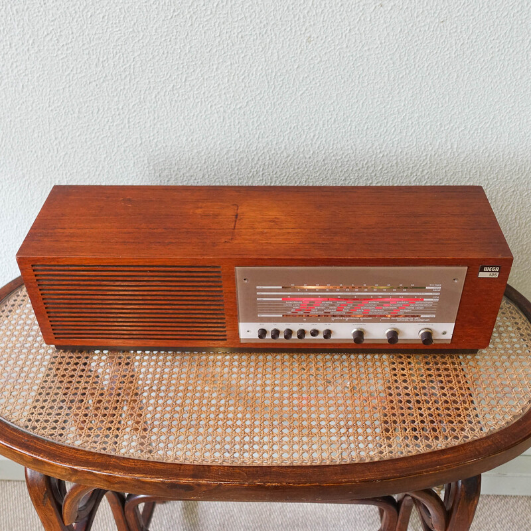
Prompt: Judging from the image, how far is the radio speaker grille seen at (133, 302) from the metal faceplate seen at (347, 302)? No need to be exact.
Response: 10 in

Prompt: Looking at this photo, what's the depth of the metal faceplate seen at (347, 302)? No need to be exact.
Response: 39 in

Prompt: Can you measure the spot at pixel (318, 145) to the vintage radio seen at (265, 269)? No need to be exact.
Response: 10 in

Prompt: how far away is the spot at pixel (278, 371) from the spot at pixel (157, 303)
No need to be exact.
Response: 7 in

Prompt: How far back from the lens is the radio speaker grille seen at (133, 302)? No need to be exact.
Response: 39 in

Prompt: Camera distance of the vintage radio seen at (265, 269)? No need to be exact.
Response: 38 in

Prompt: how far away is the spot at pixel (278, 371) from the camera in this shot
No need to be exact.
Response: 41 in

Prompt: What's the depth of the spot at pixel (318, 145) in this frame? No need to be exact.
Response: 45 in

